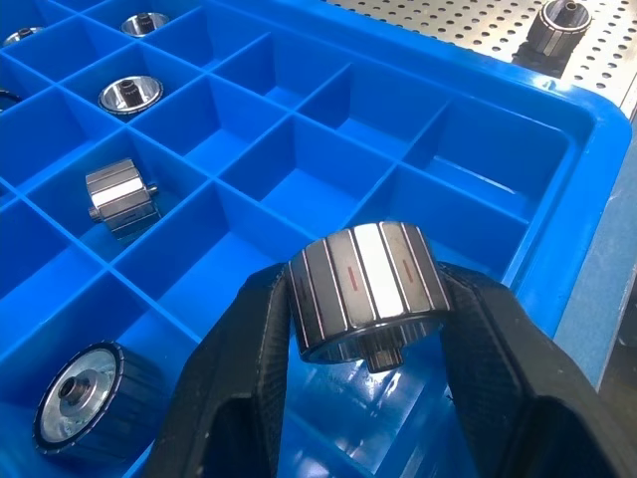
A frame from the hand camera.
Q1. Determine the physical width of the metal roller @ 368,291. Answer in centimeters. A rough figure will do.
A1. 3 cm

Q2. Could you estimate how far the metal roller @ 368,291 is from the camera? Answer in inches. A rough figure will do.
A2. 3 in

